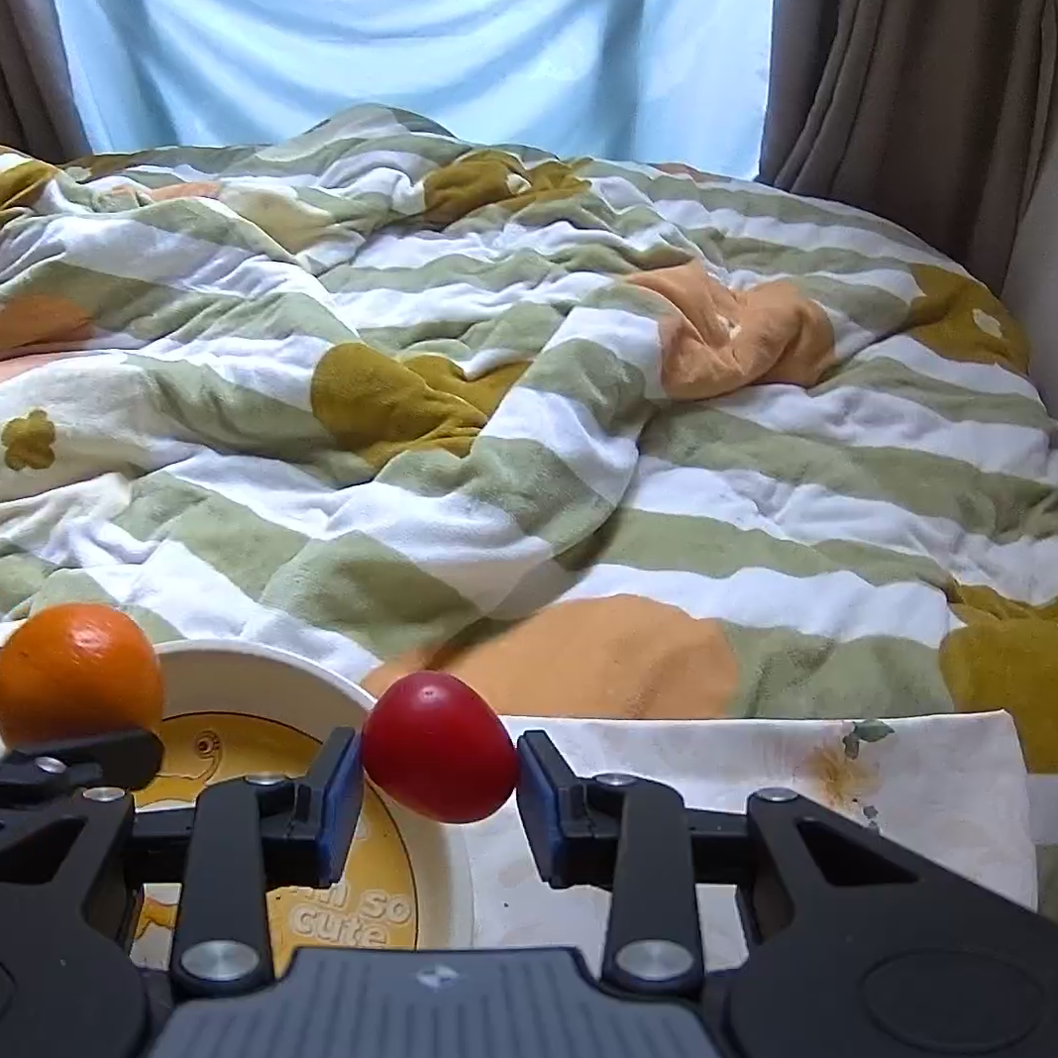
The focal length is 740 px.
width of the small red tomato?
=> roughly 0.032 meters
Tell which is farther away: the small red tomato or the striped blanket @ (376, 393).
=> the striped blanket
